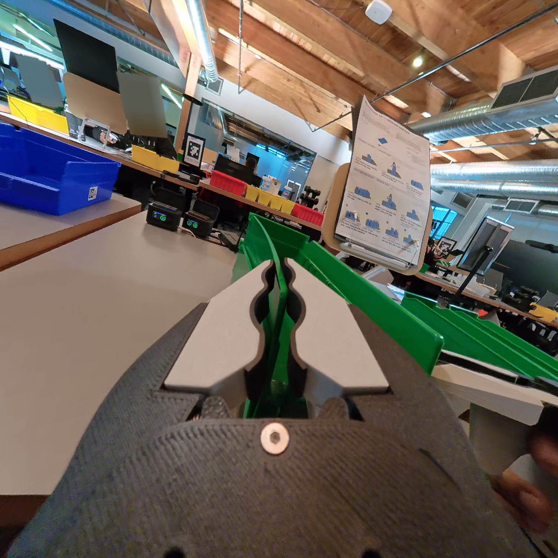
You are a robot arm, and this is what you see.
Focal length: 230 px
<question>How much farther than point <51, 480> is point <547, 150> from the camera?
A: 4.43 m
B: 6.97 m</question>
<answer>A</answer>
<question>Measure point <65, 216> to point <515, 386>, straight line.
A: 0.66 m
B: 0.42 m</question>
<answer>A</answer>
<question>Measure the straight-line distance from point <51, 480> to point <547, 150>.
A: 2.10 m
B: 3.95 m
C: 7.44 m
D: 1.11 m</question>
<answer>C</answer>
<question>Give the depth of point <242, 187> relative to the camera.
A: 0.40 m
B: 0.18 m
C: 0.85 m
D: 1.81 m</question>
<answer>D</answer>
